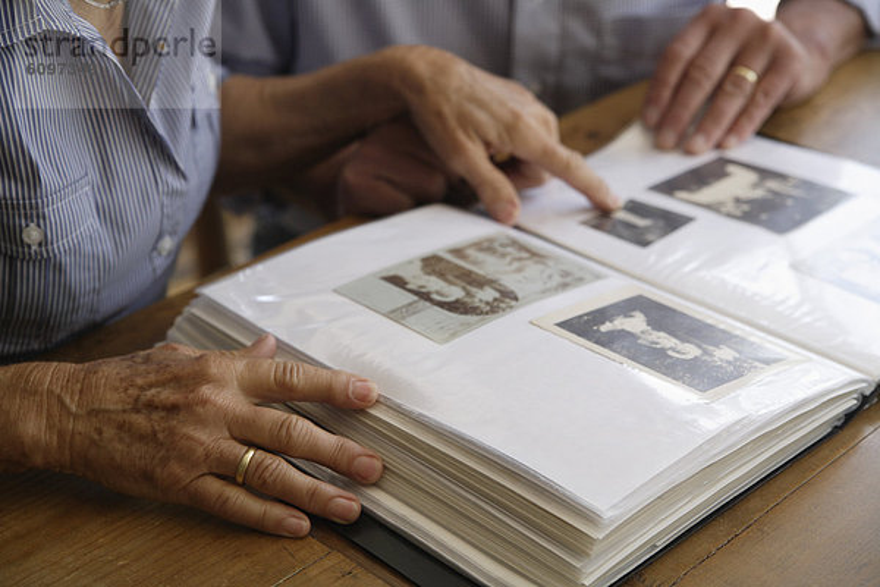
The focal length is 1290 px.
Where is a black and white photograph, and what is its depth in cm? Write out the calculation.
Location: (465, 286)
Edge pixels: (339, 292), (594, 272)
Span in the image = sqrt((594 - 339)**2 + (292 - 272)**2) = 256 px
Physical span ~ 14.5 cm
Distance = focal length * physical span / span in the image = 1290 * 14.5 / 256 = 73.1 cm
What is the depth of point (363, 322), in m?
0.693
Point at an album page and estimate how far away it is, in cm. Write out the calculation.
Location: (530, 352)
Edge pixels: (207, 288), (852, 394)
Span in the image = sqrt((852 - 207)**2 + (394 - 288)**2) = 654 px
Physical span ~ 33.8 cm
Distance = focal length * physical span / span in the image = 1290 * 33.8 / 654 = 66.7 cm
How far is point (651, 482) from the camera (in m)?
0.582
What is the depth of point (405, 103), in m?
0.920
